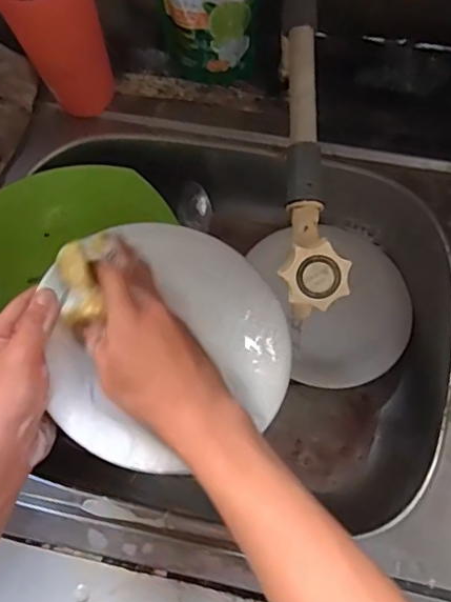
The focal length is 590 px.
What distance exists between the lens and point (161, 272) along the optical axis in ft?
1.515

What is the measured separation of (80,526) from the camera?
510 mm

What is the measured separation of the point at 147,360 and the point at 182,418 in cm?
4.2

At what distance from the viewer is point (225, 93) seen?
65.0 cm

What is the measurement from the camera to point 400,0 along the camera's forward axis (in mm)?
576

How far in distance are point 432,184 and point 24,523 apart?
0.510 meters

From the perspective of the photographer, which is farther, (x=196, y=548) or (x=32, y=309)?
(x=196, y=548)

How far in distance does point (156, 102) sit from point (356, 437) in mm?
426

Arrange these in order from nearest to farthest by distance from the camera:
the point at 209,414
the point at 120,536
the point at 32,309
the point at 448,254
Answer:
the point at 209,414 < the point at 32,309 < the point at 120,536 < the point at 448,254

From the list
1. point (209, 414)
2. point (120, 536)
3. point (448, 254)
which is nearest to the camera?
point (209, 414)

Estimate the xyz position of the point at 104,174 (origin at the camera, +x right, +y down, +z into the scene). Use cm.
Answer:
(-13.2, -13.8, 63.5)

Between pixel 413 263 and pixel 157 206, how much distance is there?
291 mm

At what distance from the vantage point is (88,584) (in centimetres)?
50.4

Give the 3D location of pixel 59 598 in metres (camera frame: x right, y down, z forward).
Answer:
(-0.140, 0.250, 0.500)

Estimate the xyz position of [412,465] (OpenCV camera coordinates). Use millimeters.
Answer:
(172, 152, 558)

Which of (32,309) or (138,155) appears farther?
(138,155)

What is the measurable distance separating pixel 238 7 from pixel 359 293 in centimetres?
33.2

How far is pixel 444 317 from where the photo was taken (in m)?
0.598

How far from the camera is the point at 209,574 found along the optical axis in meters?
0.503

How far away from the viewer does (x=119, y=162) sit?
64.0cm

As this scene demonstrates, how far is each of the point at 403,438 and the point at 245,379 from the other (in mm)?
236

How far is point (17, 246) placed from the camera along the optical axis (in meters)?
0.610

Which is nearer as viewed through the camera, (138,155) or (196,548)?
(196,548)
